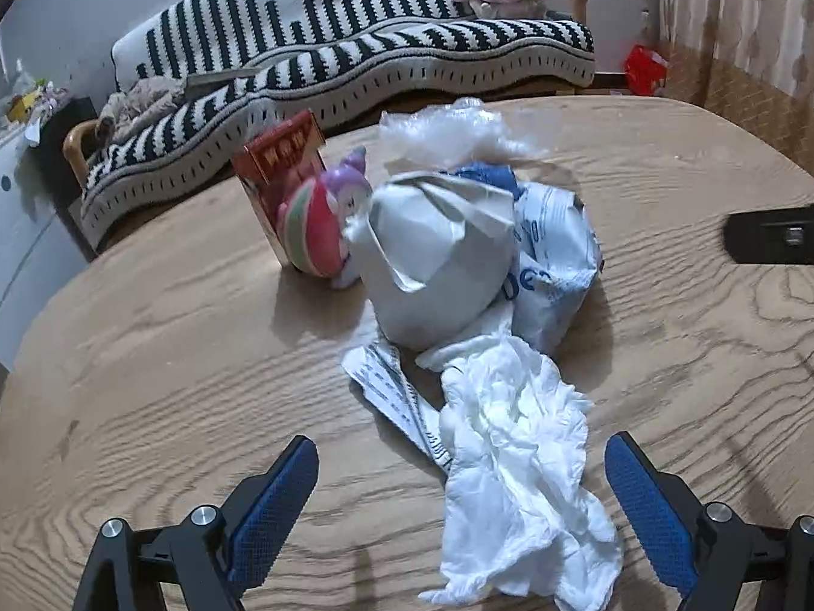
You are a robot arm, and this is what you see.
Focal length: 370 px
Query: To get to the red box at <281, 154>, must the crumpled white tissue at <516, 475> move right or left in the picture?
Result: left
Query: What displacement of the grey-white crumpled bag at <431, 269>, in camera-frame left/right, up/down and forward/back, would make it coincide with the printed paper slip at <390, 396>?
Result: 1.8 cm left, 5.0 cm down, 1.5 cm forward
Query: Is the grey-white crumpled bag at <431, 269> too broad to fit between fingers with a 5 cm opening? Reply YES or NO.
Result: YES
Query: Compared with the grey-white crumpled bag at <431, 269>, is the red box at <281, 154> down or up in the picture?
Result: up
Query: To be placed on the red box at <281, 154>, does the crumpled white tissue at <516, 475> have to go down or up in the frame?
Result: up
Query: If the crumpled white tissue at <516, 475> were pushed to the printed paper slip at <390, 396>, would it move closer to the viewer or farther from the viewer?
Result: farther
